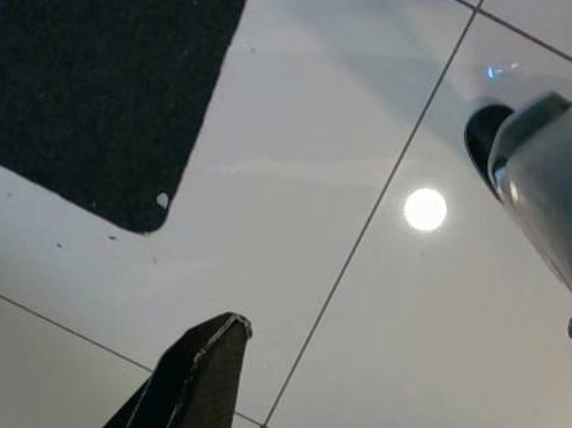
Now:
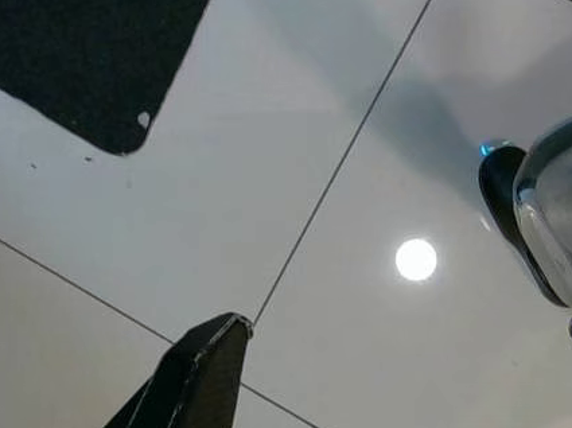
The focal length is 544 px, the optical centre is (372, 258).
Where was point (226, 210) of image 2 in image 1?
[251, 282]
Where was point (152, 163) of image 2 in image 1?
[175, 240]
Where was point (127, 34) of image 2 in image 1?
[137, 118]
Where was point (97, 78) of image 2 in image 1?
[112, 161]
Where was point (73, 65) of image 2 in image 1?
[87, 149]
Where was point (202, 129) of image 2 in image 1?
[220, 208]
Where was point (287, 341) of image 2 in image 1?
[317, 395]
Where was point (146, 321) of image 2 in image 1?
hidden
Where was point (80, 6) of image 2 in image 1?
[86, 90]
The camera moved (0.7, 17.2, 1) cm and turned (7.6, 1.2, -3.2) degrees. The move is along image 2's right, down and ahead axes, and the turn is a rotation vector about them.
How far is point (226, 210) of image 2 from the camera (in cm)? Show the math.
In image 1: (251, 282)
Lens distortion: small
Without the rotation = (251, 282) rotated by (-7.6, -1.2, 3.2) degrees = (234, 348)
Disparity in y = 348 - 210 = 138 px
Pixels from centre = 348 - 258 = 90 px
Depth = (focal length × move down - pixels from centre × move ahead) / disparity = (544 × 17.2 - 90 × 1) / 138 = (9356.8 - 90) / 138 = 9266.8 / 138 = 67.2 cm
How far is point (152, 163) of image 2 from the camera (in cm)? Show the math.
In image 1: (175, 240)
Lens distortion: small
Without the rotation = (175, 240) rotated by (-7.6, -1.2, 3.2) degrees = (161, 301)
Disparity in y = 301 - 163 = 138 px
Pixels from centre = 301 - 258 = 43 px
Depth = (focal length × move down - pixels from centre × move ahead) / disparity = (544 × 17.2 - 43 × 1) / 138 = (9356.8 - 43) / 138 = 9313.8 / 138 = 67.5 cm
